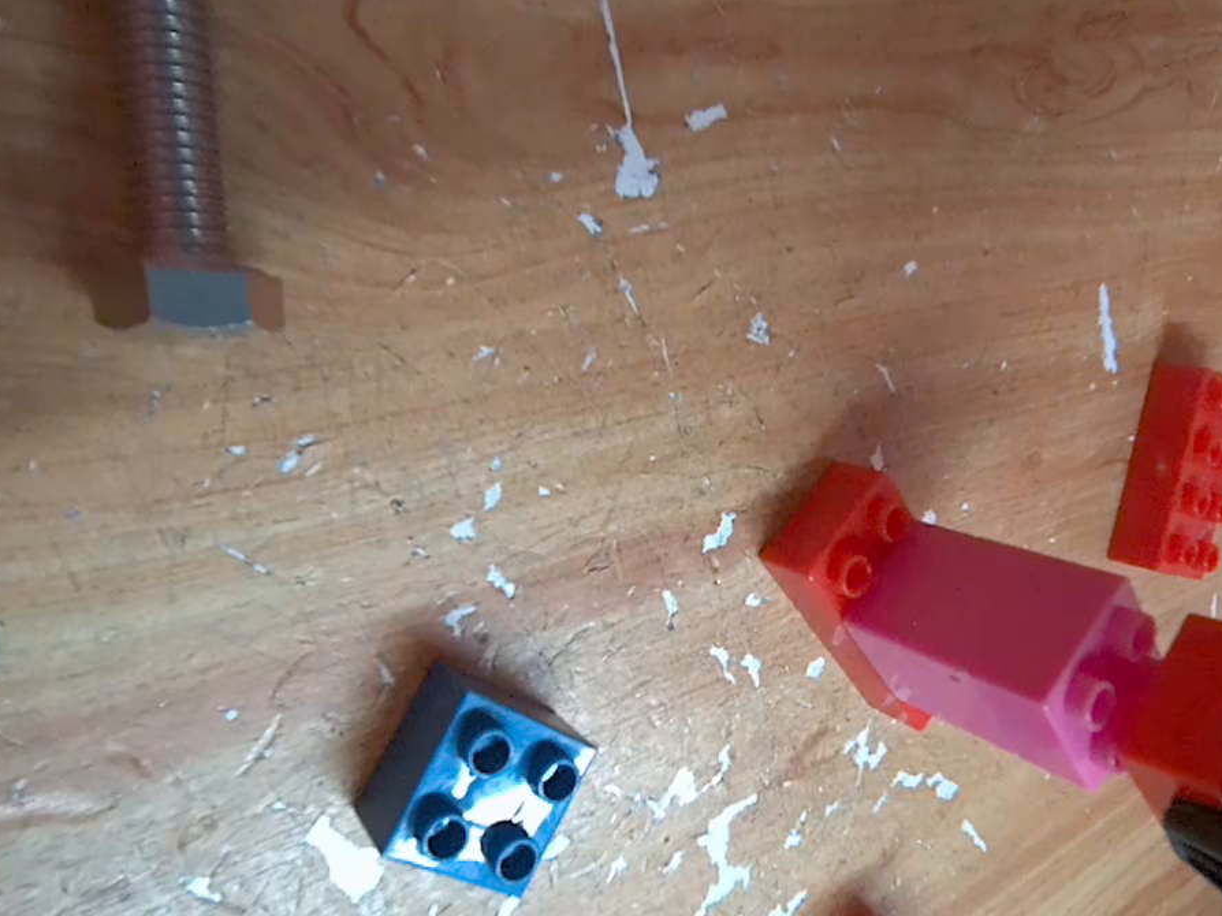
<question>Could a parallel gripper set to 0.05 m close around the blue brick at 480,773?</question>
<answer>yep</answer>
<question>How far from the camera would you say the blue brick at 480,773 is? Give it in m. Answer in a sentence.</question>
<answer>In camera coordinates, the blue brick at 480,773 has a depth of 0.168 m.</answer>
